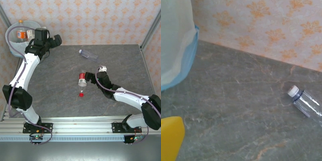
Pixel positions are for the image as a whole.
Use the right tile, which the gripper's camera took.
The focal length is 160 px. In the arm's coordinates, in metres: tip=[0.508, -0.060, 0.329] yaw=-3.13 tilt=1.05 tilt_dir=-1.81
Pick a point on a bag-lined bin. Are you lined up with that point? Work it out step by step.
Bag-lined bin: at (161, 40)
Spot straight below the gripper: (209, 152)
Error right in the picture ≈ -0.094 m
Error up in the picture ≈ 0.104 m
Picture right, in the arm's axes = (cos(yaw), sin(yaw)) = (cos(-3.13), sin(-3.13)) = (-1.000, -0.012)
Picture up, in the arm's axes = (-sin(yaw), cos(yaw)) = (0.012, -1.000)
Move = error right · picture right + error up · picture up = -0.094 · (-1.000, -0.012) + 0.104 · (0.012, -1.000) = (0.095, -0.103) m
Target = tip + move = (0.508, -0.060) + (0.095, -0.103) = (0.603, -0.163) m
Distance to move = √(0.095² + (-0.103)²) = 0.140 m
Lined up (within 0.02 m)? 0.140 ≥ 0.02, so no
